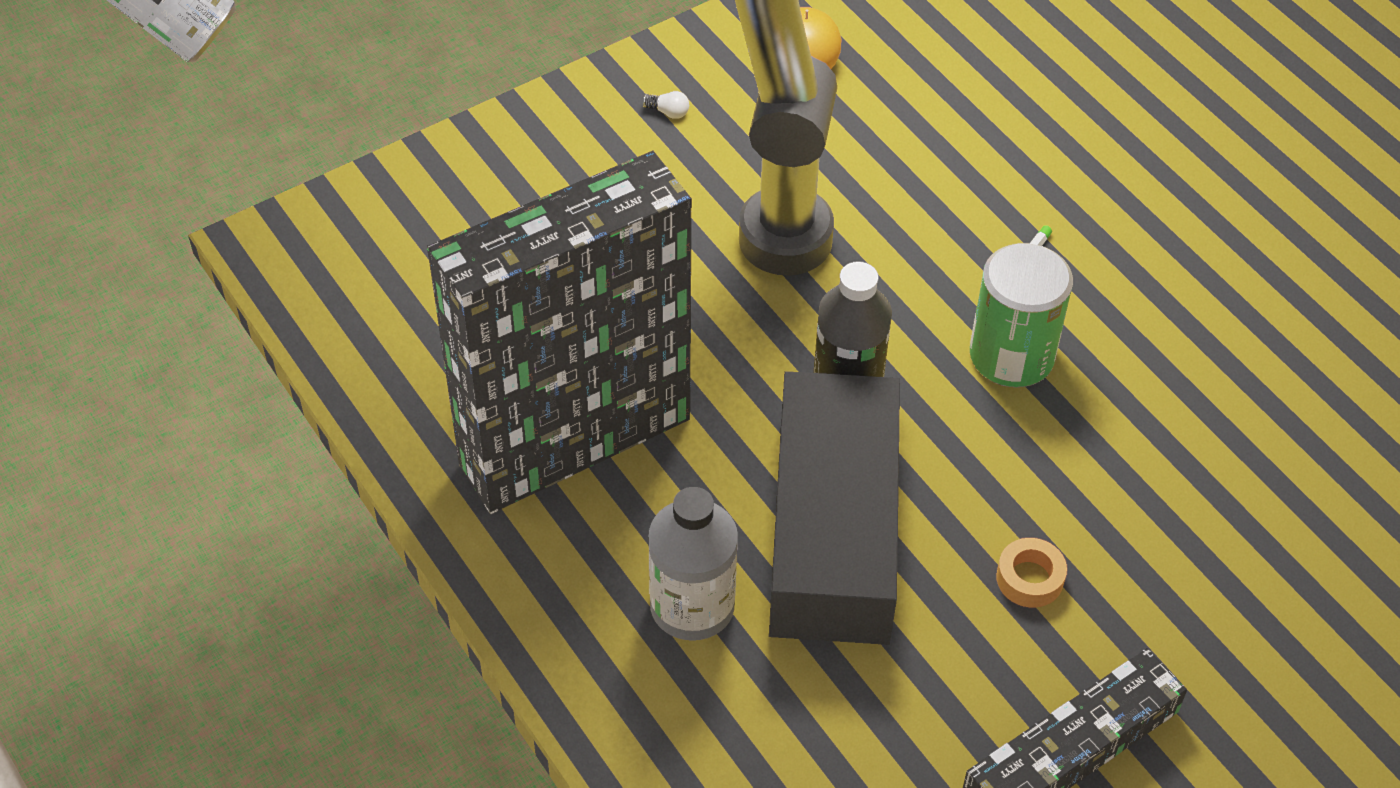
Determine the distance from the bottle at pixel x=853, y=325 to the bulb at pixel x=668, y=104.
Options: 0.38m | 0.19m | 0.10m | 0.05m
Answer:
0.38m
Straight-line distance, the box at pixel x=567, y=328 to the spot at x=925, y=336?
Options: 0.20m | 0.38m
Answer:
0.38m
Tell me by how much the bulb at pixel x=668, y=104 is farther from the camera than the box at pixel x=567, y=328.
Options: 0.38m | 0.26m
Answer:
0.38m
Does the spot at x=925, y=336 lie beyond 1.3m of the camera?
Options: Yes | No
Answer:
Yes
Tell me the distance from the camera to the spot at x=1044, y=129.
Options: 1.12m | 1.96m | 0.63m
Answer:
1.96m
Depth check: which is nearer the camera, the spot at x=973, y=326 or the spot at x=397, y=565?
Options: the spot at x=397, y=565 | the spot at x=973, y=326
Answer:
the spot at x=973, y=326
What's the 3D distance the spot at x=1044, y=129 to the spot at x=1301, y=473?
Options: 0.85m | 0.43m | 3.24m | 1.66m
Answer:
0.43m
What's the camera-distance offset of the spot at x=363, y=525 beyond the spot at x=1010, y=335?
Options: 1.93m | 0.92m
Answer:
0.92m
